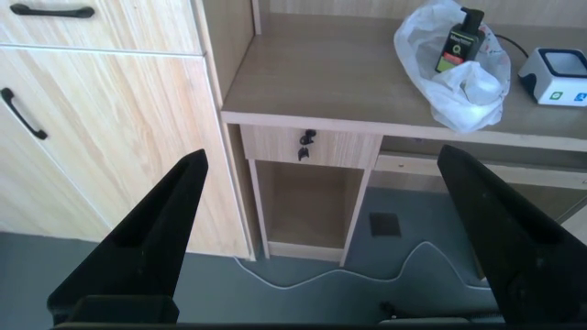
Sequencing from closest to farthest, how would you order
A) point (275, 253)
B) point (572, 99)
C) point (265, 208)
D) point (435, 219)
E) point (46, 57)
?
point (46, 57) < point (572, 99) < point (265, 208) < point (275, 253) < point (435, 219)

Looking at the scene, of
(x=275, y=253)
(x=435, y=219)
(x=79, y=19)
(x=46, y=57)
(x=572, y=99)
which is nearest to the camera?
(x=79, y=19)

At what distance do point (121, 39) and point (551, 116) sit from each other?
75.0 centimetres

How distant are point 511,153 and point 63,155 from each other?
937mm

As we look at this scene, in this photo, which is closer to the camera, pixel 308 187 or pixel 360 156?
pixel 360 156

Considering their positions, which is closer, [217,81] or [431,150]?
[217,81]

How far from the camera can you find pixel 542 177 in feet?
1.966

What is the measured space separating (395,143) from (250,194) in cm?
39.6

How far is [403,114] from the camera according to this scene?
0.549 meters

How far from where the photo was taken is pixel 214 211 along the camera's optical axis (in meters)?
0.767

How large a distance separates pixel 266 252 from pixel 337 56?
626 mm

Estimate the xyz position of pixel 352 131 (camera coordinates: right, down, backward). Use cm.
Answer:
(11.0, -7.3, -54.5)

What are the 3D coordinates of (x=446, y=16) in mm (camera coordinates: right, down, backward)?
(317, -319, -614)

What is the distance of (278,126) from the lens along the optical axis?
55.2cm

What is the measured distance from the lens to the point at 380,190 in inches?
45.87

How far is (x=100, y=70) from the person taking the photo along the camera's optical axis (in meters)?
0.497

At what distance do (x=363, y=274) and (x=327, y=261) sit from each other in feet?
0.395

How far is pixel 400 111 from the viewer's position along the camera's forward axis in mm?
554

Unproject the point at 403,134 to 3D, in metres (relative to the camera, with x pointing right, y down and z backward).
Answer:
(0.200, -0.068, -0.540)

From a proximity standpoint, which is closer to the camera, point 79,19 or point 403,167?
point 79,19

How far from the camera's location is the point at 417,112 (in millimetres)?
553

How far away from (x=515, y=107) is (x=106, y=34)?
2.354 ft

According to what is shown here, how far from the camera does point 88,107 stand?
557 millimetres
